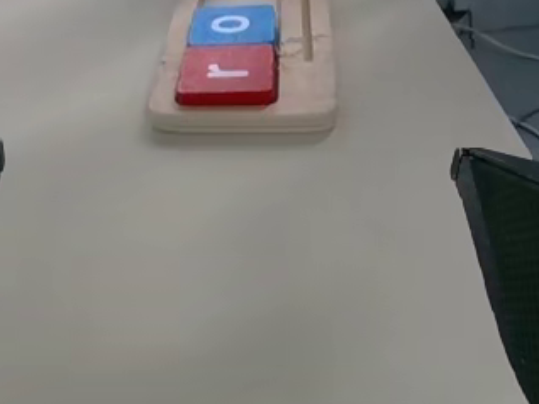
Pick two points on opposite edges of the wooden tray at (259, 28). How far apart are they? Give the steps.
True size: about 6.0 cm
Edge pixels: (170, 28), (329, 28)
Apparent size = 329 - 170 = 159 px
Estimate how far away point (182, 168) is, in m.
0.202
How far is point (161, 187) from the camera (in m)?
0.195
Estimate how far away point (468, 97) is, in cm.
21.3
